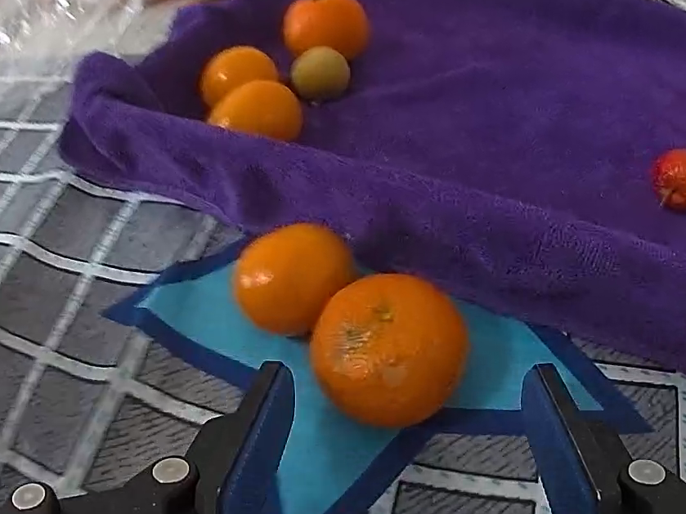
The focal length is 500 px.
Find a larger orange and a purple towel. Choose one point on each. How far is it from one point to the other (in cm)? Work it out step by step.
Larger orange: pixel (390, 343), depth ≈ 11.7 cm
Purple towel: pixel (486, 155), depth ≈ 19.6 cm
Difference in the image plane ≈ 6.8 cm
Depth difference = 19.6 − 11.7 = 7.9 cm
Distance = √(difference in the image plane² + depth difference²) = √(6.8² + 7.9²) = 10.4 cm
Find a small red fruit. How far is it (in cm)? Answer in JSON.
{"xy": [681, 181], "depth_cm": 16.9}
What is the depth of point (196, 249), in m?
0.17
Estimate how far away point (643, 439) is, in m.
0.13
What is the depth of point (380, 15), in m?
0.28
